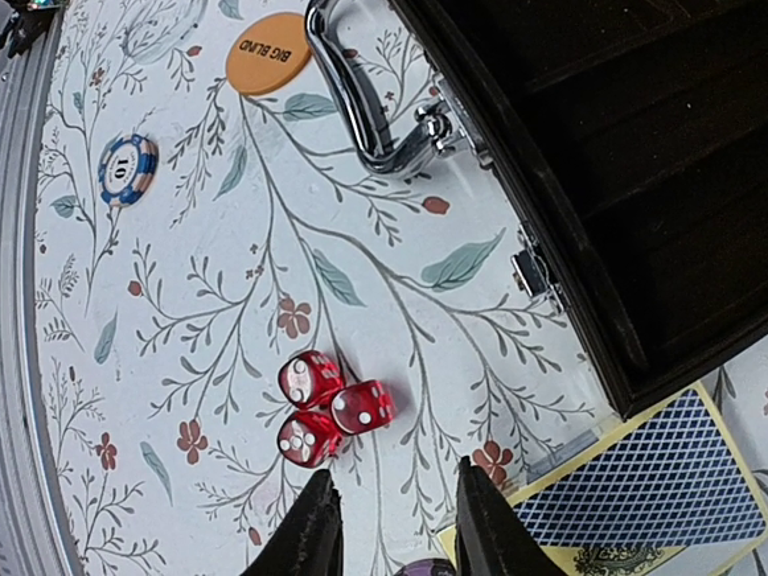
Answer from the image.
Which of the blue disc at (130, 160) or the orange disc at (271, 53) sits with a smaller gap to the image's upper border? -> The orange disc.
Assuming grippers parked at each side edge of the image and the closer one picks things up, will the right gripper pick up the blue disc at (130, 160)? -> No.
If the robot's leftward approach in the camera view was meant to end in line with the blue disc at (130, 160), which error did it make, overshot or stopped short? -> Stopped short.
